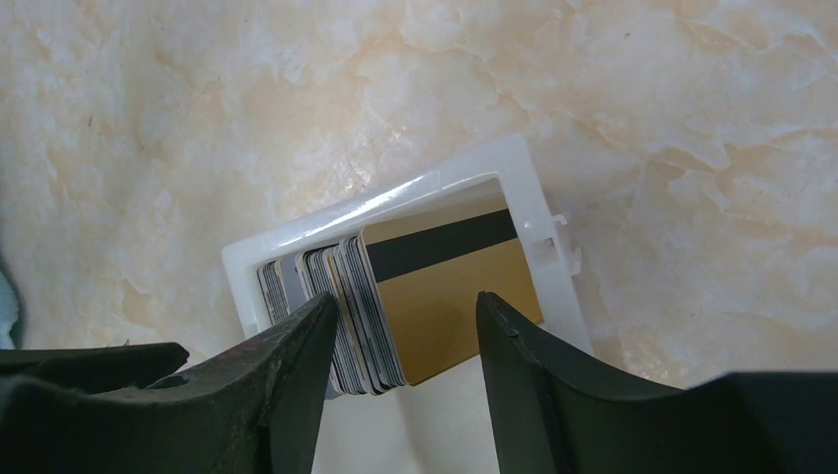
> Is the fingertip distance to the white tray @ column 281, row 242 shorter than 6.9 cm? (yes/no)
Yes
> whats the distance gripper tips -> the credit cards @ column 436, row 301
Approx. 0.4 in
